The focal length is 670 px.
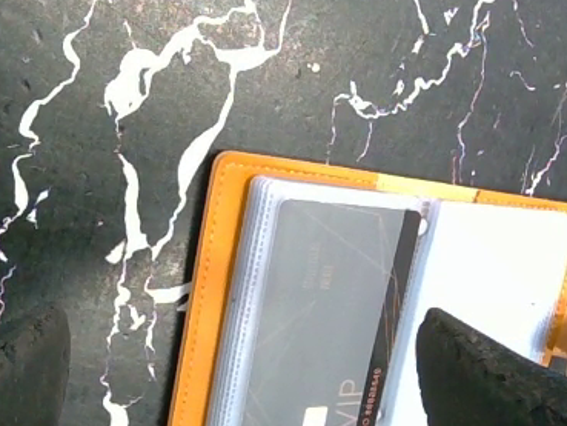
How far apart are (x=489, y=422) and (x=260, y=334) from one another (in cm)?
10.9

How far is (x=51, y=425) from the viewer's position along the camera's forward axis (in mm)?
134

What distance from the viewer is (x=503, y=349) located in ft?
0.379

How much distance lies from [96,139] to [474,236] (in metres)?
0.132

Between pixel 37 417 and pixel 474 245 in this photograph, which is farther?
pixel 474 245

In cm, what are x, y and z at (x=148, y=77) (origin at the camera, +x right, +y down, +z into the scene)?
(-3.8, -3.8, 18.8)

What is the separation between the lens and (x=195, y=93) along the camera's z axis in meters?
0.195

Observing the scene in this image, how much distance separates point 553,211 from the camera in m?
0.253

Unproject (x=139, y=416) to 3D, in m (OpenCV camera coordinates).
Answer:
(-0.047, 0.066, 0.210)

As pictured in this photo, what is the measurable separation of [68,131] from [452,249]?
13.3cm

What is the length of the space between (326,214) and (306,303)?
29mm

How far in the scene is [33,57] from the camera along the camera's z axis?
174mm

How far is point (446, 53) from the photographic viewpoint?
8.98 inches

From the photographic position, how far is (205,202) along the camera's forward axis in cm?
20.0

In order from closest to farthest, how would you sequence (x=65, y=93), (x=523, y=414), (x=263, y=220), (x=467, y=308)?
(x=523, y=414)
(x=65, y=93)
(x=263, y=220)
(x=467, y=308)

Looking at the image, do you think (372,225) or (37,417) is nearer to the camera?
(37,417)

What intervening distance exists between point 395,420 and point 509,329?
0.056 metres

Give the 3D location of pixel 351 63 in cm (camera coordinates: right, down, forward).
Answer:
(2.1, -4.7, 21.4)

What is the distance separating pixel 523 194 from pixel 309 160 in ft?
0.306

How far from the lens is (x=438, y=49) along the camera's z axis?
0.226 metres

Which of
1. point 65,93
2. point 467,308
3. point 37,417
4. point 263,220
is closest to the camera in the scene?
point 37,417

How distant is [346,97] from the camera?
8.48 inches

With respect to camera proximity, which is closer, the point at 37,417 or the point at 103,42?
the point at 37,417
